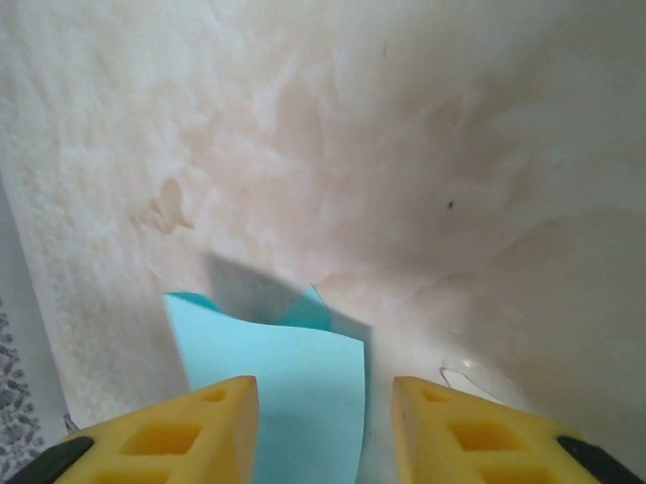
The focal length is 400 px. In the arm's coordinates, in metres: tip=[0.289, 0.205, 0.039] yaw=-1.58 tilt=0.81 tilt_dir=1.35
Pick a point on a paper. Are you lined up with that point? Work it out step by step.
Paper: at (308, 368)
Going straight down, the gripper lands at: (402, 345)
Gap right in the image: about -0.037 m
Gap up in the image: about -0.023 m
Image right, in the arm's axes = (cos(yaw), sin(yaw)) = (cos(-1.58), sin(-1.58)) = (-0.009, -1.000)
Image up, in the arm's axes = (-sin(yaw), cos(yaw)) = (1.000, -0.009)
Move = gap right * image right + gap up * image up = -0.037 * (-0.009, -1.000) + (-0.023) * (1.000, -0.009) = (-0.023, 0.037) m
Target = tip + move = (0.289, 0.205) + (-0.023, 0.037) = (0.266, 0.242) m
Distance to move = sqrt((-0.023)^2 + 0.037^2) = 0.044 m
Lined up (within 0.02 m)? 0.044 >= 0.02, so no
